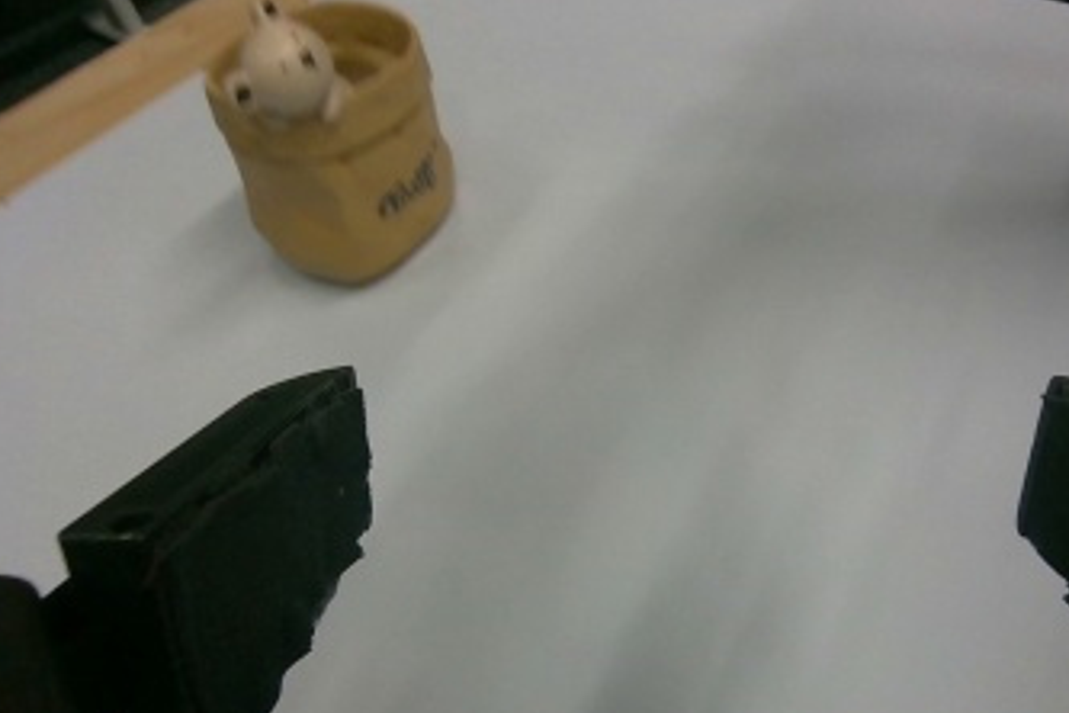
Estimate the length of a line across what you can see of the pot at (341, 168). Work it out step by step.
Real size ≈ 7.3 cm
Edge pixels: (239, 163), (434, 107)
Size in the image = √((434 - 239)² + (163 - 107)²) = 203 px
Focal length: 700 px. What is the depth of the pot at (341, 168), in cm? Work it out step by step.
Distance = focal length · real size / size in the image = 700 · 7.3 / 203 = 25.2 cm
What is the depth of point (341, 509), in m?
0.08
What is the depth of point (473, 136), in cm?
34.5
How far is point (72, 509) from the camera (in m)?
0.23
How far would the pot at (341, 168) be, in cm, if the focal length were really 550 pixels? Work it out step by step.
Distance = focal length · real size / size in the image = 550 · 7.3 / 203 = 19.8 cm
